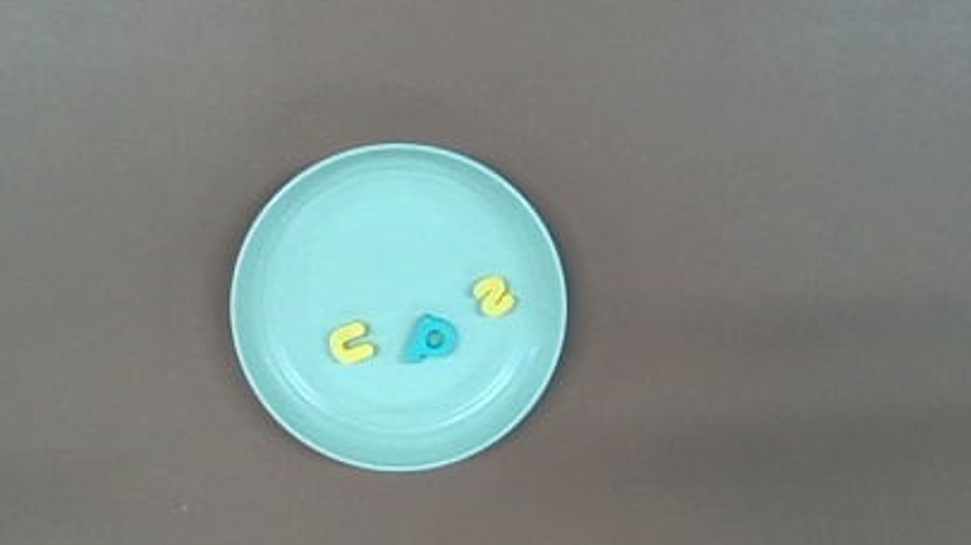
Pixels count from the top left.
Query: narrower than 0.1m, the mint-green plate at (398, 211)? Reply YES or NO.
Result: NO.
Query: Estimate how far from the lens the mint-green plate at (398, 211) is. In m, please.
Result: 0.553
